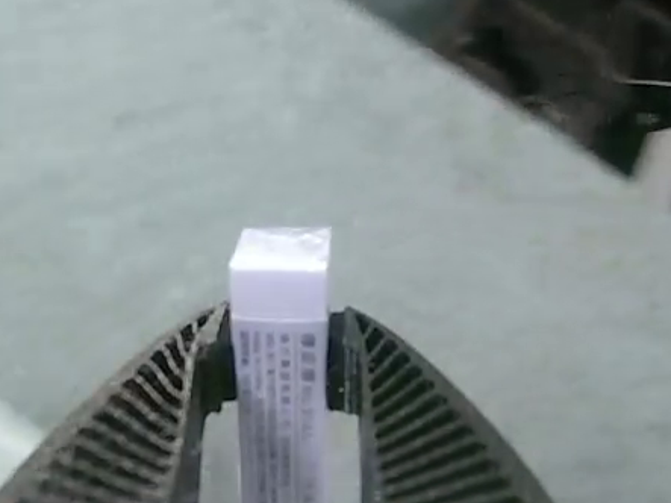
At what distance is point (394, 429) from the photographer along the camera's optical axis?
0.103 meters

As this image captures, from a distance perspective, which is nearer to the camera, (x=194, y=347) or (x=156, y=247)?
(x=194, y=347)

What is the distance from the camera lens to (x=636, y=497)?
0.395m

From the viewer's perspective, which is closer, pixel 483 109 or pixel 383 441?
pixel 383 441

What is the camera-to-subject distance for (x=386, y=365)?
0.116 metres

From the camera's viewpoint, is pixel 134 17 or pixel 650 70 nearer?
pixel 134 17

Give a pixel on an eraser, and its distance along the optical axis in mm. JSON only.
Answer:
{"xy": [282, 271], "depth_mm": 126}

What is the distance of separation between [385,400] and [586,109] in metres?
1.405

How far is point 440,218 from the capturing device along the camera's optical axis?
1.416 feet

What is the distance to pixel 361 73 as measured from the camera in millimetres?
458

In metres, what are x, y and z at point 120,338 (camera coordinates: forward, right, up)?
(0.364, -0.114, -0.046)

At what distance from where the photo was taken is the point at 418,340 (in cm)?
40.0

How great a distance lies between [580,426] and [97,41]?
0.371 m

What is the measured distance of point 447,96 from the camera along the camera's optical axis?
46.6 cm

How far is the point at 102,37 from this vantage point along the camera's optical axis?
1.403ft

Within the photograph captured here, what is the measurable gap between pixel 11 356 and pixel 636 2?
1.562m

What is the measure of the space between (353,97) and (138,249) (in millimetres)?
172

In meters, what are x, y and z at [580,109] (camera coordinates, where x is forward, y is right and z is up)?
(1.384, 0.492, 0.285)
